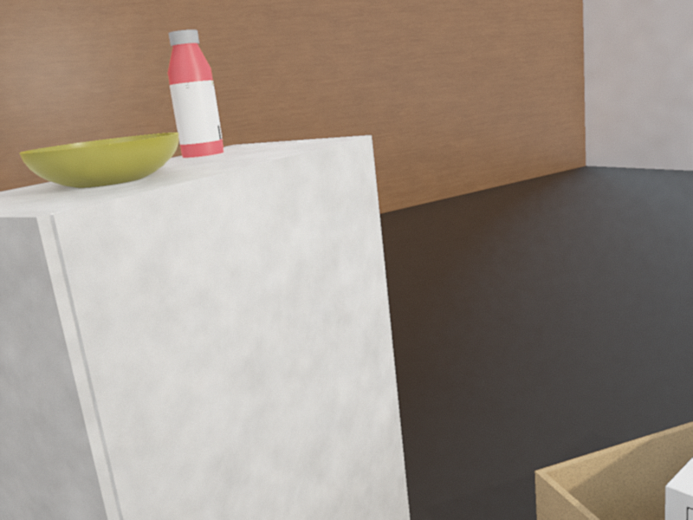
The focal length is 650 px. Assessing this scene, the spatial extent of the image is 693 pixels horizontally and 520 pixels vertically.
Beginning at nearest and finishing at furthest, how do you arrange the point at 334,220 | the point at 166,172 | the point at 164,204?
the point at 164,204
the point at 166,172
the point at 334,220

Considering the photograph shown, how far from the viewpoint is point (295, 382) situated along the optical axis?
2.004 ft

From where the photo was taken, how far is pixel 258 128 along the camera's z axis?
260.6 centimetres

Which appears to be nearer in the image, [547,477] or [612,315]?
[547,477]

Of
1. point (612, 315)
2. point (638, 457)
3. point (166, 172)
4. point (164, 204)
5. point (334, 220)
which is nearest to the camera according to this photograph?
point (164, 204)

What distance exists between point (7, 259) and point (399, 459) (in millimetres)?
547

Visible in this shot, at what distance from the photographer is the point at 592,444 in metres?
0.997

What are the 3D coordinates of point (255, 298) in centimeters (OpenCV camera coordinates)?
(-7.8, 3.3, 55.5)

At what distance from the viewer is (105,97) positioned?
228.6cm

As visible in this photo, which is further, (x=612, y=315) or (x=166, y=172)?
(x=612, y=315)

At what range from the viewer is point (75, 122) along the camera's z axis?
7.377 ft

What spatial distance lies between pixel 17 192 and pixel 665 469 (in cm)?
78.1

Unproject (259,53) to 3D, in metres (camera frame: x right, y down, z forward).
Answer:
(-0.343, -0.814, 2.558)

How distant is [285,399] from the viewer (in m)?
0.598

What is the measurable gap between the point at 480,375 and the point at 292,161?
80.6 centimetres

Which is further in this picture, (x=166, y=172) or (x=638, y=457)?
(x=638, y=457)

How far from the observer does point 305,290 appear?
618 millimetres

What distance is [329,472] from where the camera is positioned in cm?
66.8

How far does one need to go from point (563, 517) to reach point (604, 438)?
1.137ft

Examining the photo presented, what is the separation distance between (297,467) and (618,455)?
40.0 cm

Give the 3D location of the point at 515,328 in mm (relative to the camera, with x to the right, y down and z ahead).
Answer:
(385, 156, 1475)

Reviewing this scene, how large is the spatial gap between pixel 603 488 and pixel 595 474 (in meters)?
0.025

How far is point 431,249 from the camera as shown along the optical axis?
2.253 metres
